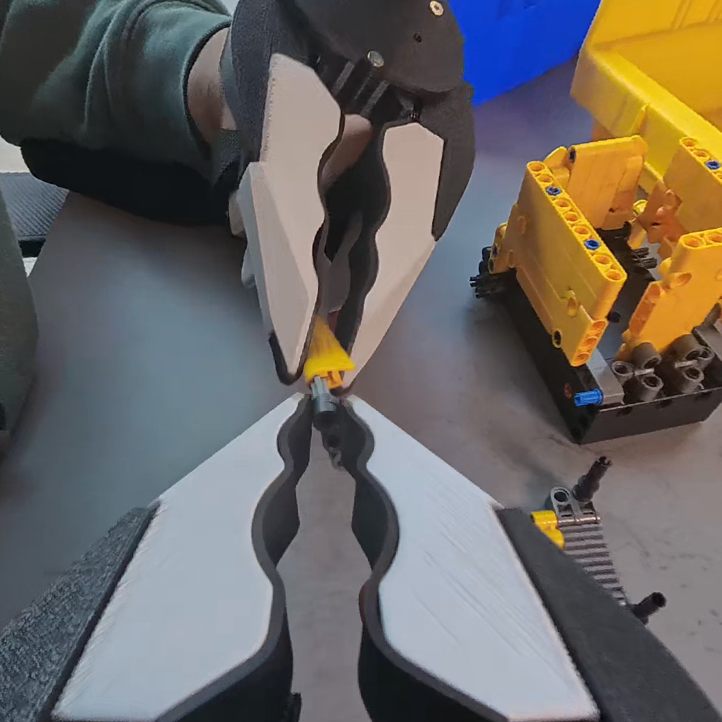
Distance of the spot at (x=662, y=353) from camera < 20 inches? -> yes
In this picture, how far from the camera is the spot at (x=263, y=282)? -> 6.8 inches
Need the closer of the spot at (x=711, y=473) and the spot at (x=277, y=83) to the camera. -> the spot at (x=277, y=83)
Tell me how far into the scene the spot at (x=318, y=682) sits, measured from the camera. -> 6.6 inches
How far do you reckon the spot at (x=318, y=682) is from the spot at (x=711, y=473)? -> 6.8 inches
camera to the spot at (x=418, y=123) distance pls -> 8.4 inches
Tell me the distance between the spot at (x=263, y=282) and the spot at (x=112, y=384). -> 4.9 inches
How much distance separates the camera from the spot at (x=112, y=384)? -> 10.0 inches
